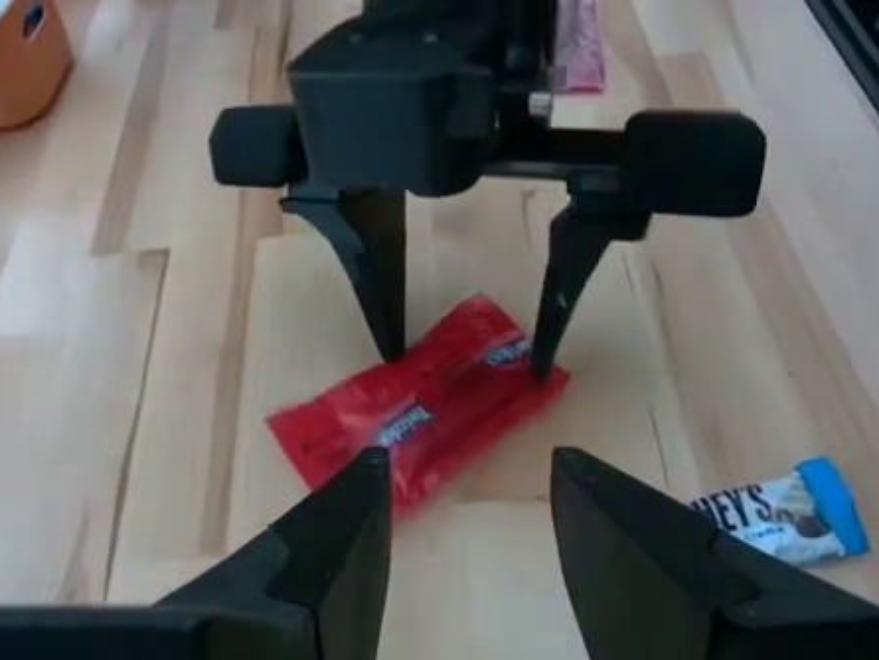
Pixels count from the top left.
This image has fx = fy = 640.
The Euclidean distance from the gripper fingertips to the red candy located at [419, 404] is 14.4 cm.
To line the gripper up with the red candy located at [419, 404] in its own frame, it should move 0.9 cm to the left and 4.7 cm down.
